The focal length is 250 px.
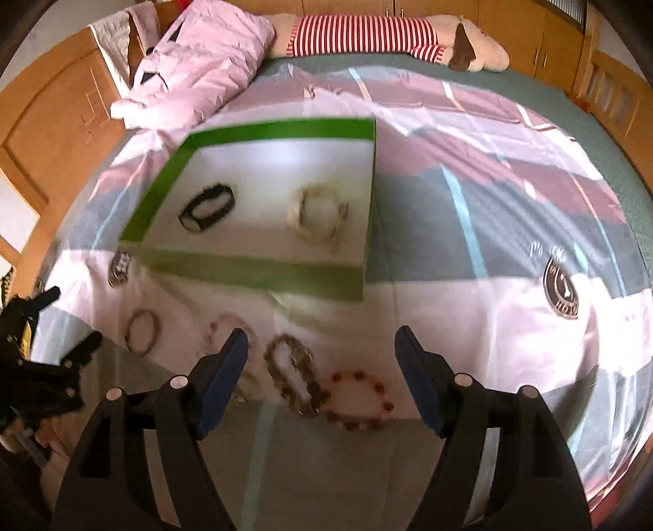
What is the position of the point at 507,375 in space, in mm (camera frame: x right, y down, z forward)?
(178, 105, 177)

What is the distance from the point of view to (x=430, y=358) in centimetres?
8.4

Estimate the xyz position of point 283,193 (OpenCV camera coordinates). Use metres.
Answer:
(-0.050, -0.094, 0.312)

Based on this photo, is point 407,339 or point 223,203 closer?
point 407,339

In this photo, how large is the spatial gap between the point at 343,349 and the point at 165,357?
0.192m

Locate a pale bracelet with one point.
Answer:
(316, 212)

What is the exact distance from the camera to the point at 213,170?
35.8 centimetres

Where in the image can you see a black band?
(208, 207)

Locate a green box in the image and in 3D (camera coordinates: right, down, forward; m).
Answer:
[254,271], at (-0.058, 0.004, 0.208)

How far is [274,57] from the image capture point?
0.653m

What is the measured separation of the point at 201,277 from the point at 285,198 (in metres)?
0.141

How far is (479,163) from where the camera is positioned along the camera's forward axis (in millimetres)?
283

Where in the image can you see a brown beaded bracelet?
[293,375]

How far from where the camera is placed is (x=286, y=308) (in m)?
0.238

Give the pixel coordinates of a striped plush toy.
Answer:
(388, 35)

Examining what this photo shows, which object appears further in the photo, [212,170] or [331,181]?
[212,170]

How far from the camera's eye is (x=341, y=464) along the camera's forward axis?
0.538ft

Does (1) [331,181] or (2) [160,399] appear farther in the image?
(1) [331,181]

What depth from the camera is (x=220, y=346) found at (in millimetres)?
226

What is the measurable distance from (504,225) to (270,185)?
1.014 ft

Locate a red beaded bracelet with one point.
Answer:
(359,400)

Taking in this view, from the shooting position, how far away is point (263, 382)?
0.206m

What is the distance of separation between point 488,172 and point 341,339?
29.4cm
